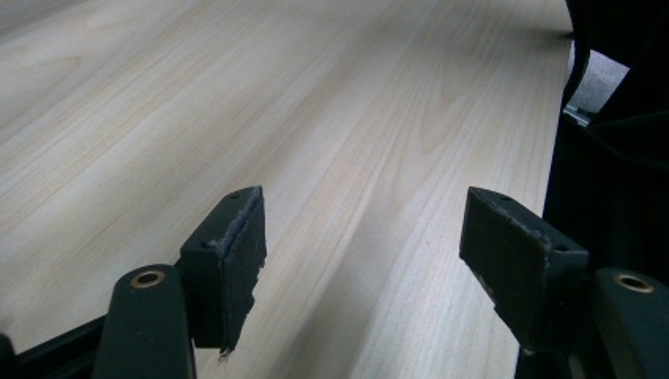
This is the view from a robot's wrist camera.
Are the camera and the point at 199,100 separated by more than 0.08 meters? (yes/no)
yes
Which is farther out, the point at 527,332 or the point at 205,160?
the point at 205,160
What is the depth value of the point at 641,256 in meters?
approx. 0.233 meters
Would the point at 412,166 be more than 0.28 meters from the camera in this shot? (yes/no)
no
